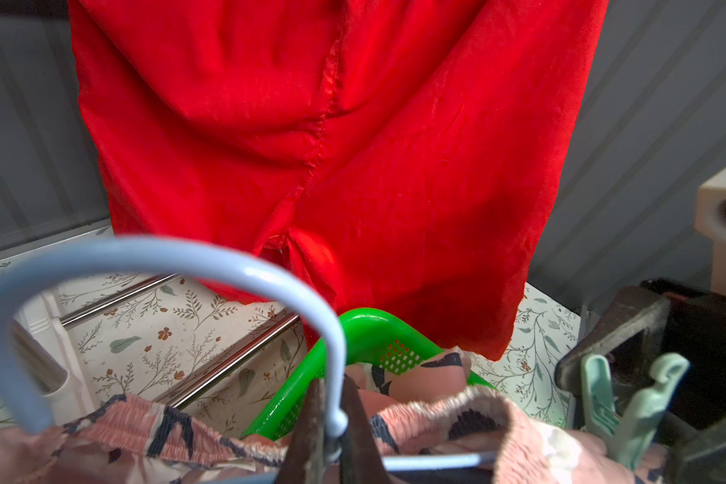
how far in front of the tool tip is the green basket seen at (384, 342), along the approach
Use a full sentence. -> Along where the gripper points, the separation between its tips and the green basket seen at (384, 342) is 19.1 cm.
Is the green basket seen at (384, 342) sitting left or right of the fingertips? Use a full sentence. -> With the gripper as reference, the green basket seen at (384, 342) sits to the right.
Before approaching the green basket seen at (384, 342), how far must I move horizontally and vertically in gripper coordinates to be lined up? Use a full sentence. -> Move the gripper 6.8 cm to the right and 17.9 cm down.
